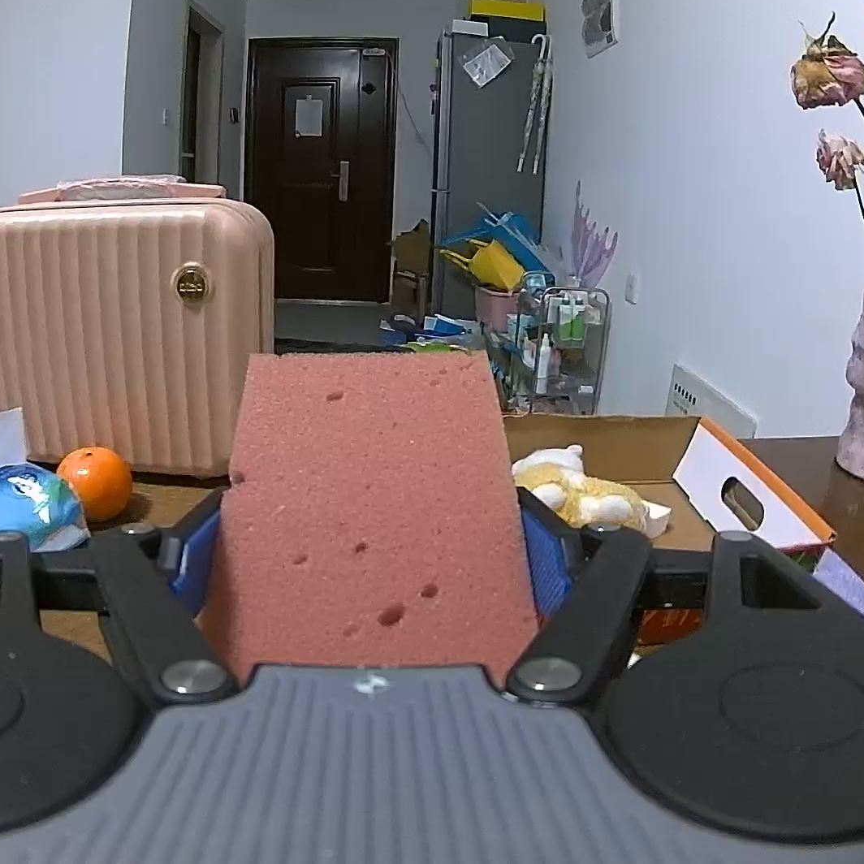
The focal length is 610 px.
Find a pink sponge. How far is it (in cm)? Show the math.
Location: (369, 528)
Endpoints: (222, 514), (519, 519)
Apparent span = √((519 − 222)² + (519 − 514)²) = 297 px
Actual span ≈ 6.5 cm
Depth = focal length × actual span / apparent span = 610 × 6.5 / 297 = 13.4 cm
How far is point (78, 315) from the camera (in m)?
0.461
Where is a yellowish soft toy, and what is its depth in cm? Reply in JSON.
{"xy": [555, 477], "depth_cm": 42.6}
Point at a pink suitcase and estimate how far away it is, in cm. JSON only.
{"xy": [113, 319], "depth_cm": 46.2}
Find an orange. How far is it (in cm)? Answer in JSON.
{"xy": [99, 477], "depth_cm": 42.9}
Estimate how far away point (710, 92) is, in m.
1.277
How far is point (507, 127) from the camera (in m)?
2.884
